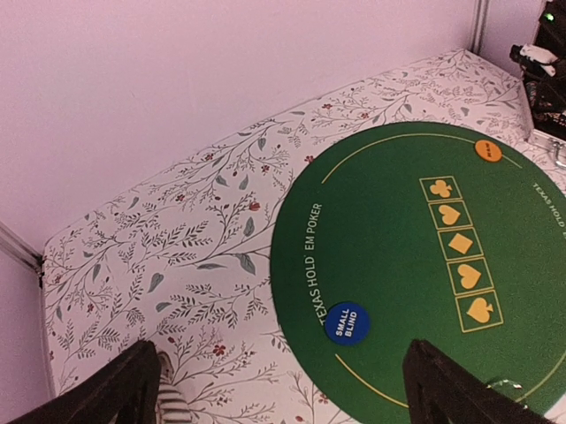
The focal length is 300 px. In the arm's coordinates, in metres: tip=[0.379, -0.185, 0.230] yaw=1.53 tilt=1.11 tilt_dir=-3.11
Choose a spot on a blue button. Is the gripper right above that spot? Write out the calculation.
Blue button: pixel (347, 324)
Where the gripper would land: (311, 391)
Error right in the picture ≈ 0.040 m
Error up in the picture ≈ 0.070 m
Picture right, in the arm's axes = (cos(yaw), sin(yaw)) = (cos(1.53), sin(1.53)) = (0.041, 0.999)
Picture up, in the arm's axes = (-sin(yaw), cos(yaw)) = (-0.999, 0.041)
Move = error right × picture right + error up × picture up = 0.040 × (0.041, 0.999) + 0.070 × (-0.999, 0.041) = (-0.068, 0.043) m
Target = tip + move = (0.379, -0.185) + (-0.068, 0.043) = (0.311, -0.142) m
Length of the move = √((-0.068)² + 0.043²) = 0.080 m
Lined up (within 0.02 m)? 0.080 ≥ 0.02, so no
